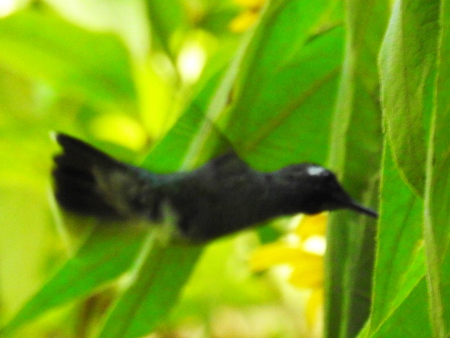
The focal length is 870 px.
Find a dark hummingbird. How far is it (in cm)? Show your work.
Position in the image: (192, 192)
Edge pixels: (55, 183), (376, 214)
Span in the image = √((376 − 55)² + (214 − 183)²) = 322 px
Physical span ≈ 9.0 cm
Distance from the camera = focal length × physical span / span in the image = 870 × 9.0 / 322 = 24.3 cm
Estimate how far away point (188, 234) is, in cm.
24.6
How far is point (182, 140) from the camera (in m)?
0.271
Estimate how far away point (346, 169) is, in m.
0.256
